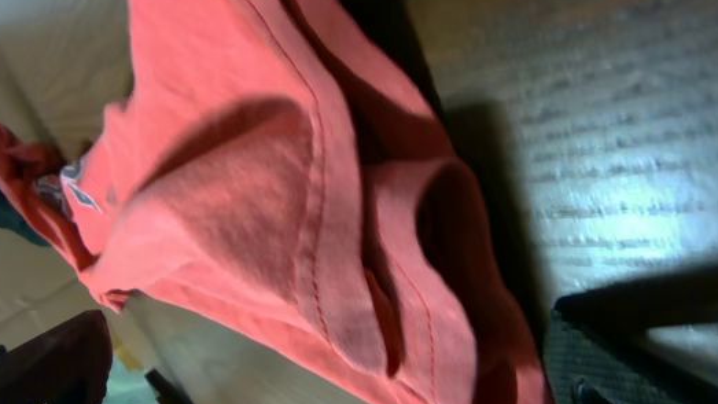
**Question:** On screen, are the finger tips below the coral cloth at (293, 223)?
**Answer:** yes

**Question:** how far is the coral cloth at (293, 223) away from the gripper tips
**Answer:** 1.2in

